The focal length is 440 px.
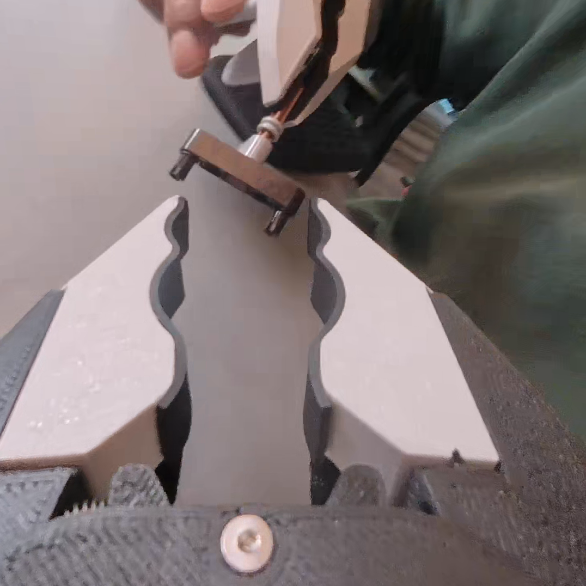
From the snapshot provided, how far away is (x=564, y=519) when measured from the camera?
0.06 meters

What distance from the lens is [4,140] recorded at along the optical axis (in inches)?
7.47

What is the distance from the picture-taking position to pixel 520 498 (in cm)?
6.5

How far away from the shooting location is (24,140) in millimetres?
197

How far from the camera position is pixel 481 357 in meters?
0.09

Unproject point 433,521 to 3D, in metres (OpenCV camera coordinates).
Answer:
(0.017, 0.027, 0.060)

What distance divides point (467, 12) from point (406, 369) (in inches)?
14.46

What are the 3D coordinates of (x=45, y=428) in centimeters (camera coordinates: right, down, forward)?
(-3.8, 2.0, 6.5)

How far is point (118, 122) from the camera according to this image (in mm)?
247

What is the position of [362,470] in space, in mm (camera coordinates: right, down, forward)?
(9, 24, 66)

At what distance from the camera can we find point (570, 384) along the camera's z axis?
9.06 inches

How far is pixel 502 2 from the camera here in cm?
32.0

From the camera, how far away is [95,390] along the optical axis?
7.2 centimetres
